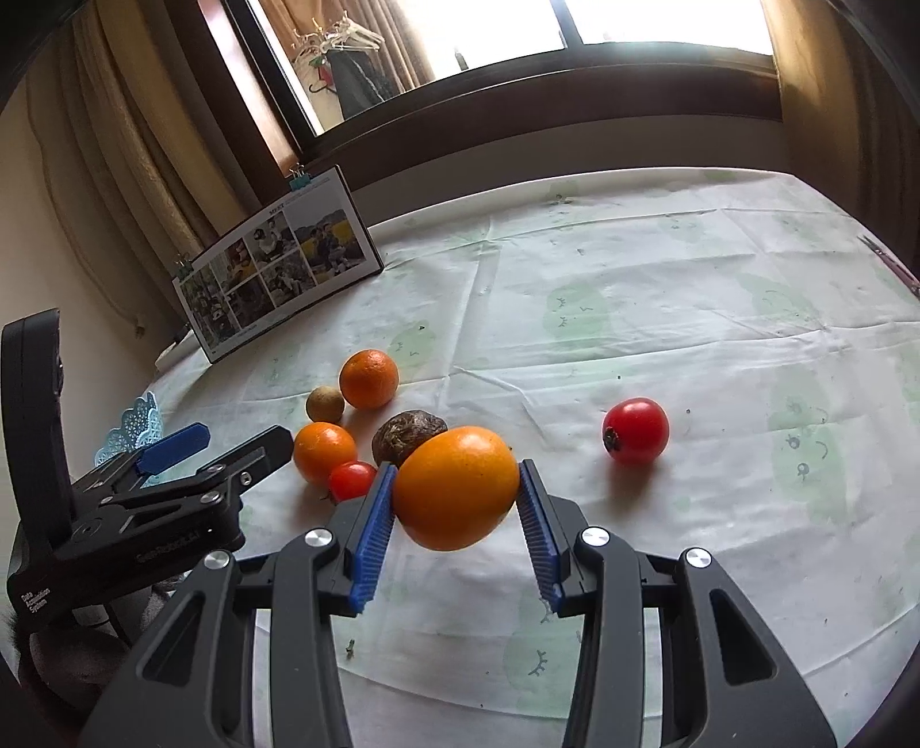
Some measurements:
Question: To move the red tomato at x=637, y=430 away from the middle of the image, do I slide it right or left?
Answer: right

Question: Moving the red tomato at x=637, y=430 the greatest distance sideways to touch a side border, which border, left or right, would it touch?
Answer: left

